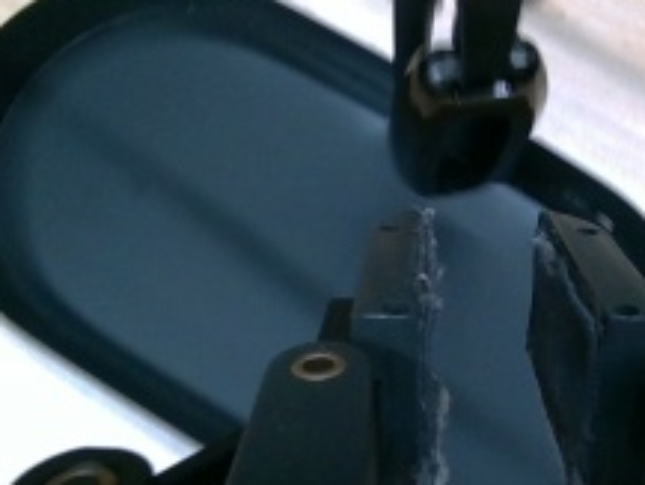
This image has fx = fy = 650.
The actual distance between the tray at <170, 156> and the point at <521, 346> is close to 16.1 centimeters.
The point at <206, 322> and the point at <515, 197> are 13.3 centimeters apart.
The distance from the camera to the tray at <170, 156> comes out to 27.8 centimeters.
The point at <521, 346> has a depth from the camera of 24.5 centimeters.
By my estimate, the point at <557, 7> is 27.5 centimeters from the camera.
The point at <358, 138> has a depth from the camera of 26.9 centimeters.
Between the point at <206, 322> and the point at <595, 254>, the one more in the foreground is the point at <595, 254>.
